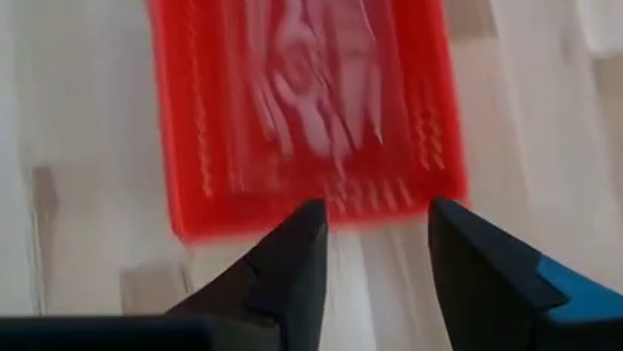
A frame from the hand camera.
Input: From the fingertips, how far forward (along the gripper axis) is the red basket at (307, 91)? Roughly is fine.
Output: about 15 cm
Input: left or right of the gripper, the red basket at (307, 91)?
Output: left
